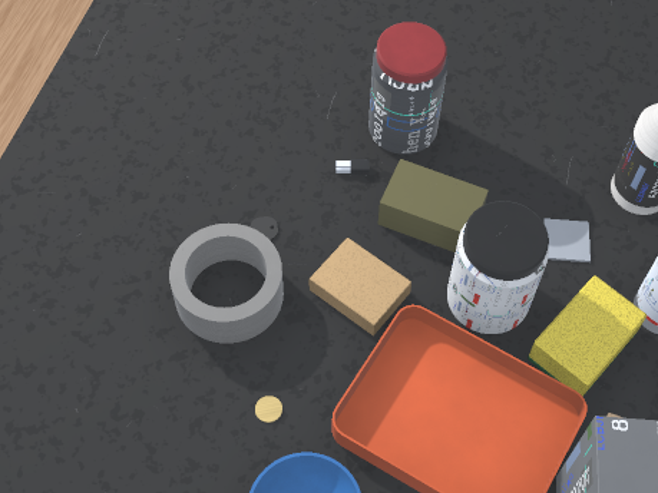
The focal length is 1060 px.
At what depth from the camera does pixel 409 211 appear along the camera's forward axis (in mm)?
1041

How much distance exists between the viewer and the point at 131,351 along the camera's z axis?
1.013 meters

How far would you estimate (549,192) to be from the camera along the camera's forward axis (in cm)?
110.3

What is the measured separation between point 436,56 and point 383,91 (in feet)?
0.208

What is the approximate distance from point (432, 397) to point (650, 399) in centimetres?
20.9

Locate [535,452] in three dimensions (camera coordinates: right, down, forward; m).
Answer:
(0.189, 0.189, 0.962)

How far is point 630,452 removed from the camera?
79.9cm

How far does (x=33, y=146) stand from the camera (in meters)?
1.126

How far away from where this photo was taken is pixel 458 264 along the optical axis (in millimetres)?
960

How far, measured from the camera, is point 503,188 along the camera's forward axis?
1105mm

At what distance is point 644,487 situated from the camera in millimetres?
785

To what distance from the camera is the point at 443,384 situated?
3.261ft

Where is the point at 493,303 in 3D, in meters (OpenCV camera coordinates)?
(0.151, 0.052, 0.959)

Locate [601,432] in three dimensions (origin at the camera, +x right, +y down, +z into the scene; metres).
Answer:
(0.210, 0.144, 0.807)
